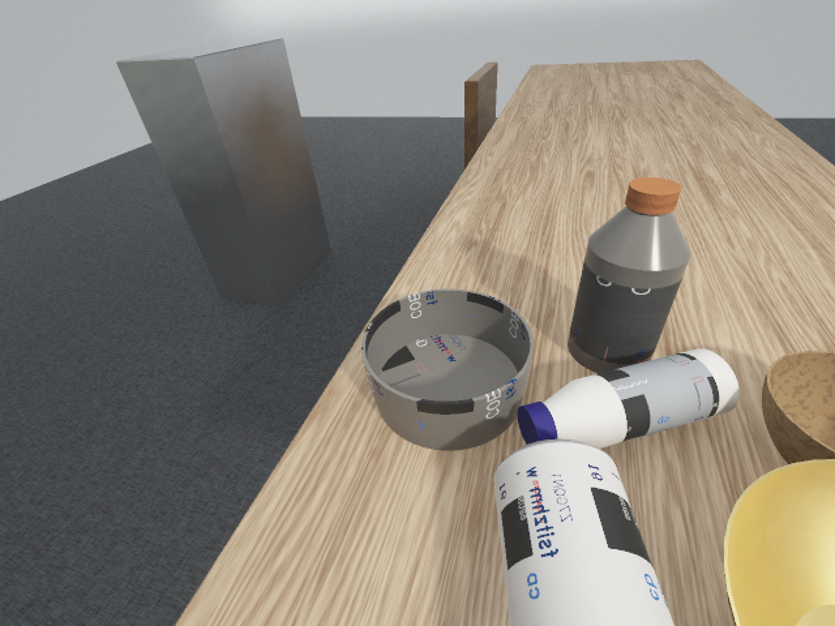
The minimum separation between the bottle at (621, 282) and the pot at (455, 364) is 5 cm.
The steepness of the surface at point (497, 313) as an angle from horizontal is 88°.
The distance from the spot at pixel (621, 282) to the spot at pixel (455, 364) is 14 cm.
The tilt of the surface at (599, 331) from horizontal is 90°.
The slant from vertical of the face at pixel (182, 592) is 90°.
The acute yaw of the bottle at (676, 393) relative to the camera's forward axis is 79°.
